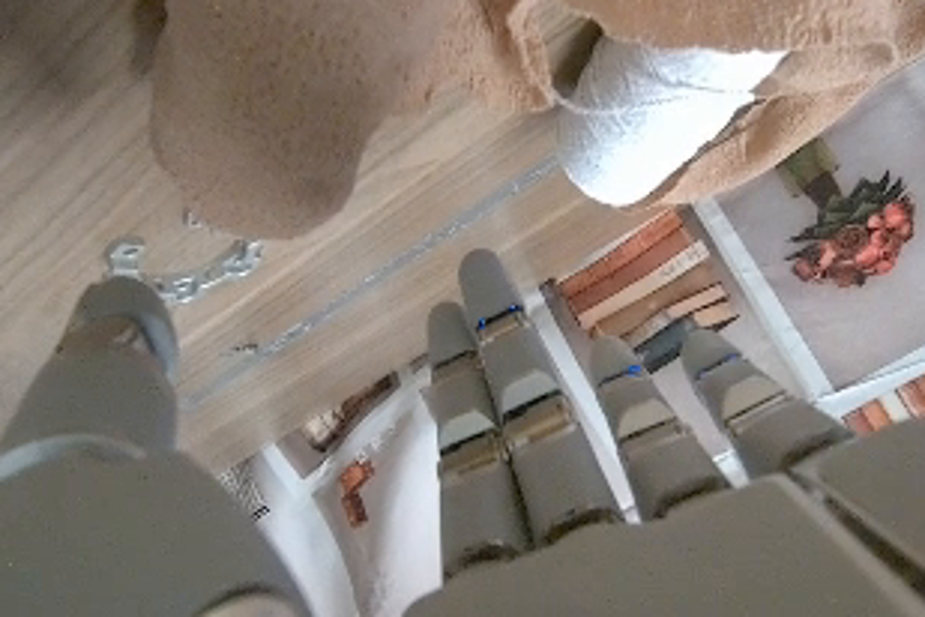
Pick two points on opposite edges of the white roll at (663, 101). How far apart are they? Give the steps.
Actual span ≈ 4.7 cm
Opposite edges: (605, 39), (701, 142)
Span in pixels = √((701 − 605)² + (142 − 39)²) = 141 px
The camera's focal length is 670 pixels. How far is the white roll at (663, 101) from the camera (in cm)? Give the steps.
Distance from the camera = focal length × actual span ÷ span in pixels = 670 × 4.7 ÷ 141 = 22.3 cm
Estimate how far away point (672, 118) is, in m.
0.227
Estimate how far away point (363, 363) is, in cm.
57.4
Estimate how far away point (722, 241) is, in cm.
57.1
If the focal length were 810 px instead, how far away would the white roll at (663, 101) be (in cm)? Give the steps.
Distance from the camera = focal length × actual span ÷ span in pixels = 810 × 4.7 ÷ 141 = 27.0 cm
